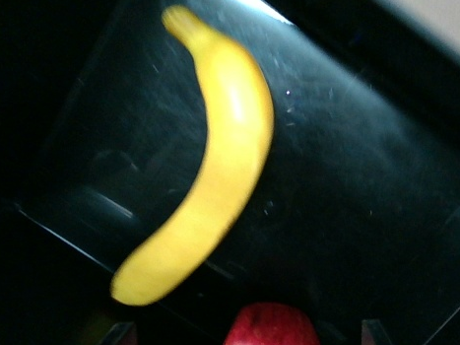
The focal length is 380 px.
At which pixel can you see the box, and how far away, in m? Not visible? Then just say absent. Answer: (371, 192), 0.247 metres
Give a pixel on the banana, and its distance along the optical axis in m. Not visible? Then just say absent. Answer: (209, 167), 0.215 metres
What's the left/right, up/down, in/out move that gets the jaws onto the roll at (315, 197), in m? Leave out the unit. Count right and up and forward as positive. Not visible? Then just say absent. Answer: absent
How far are the pincers' tips from the tape at (230, 273), in m? Leave out the unit. Not visible? Then just say absent. Answer: absent
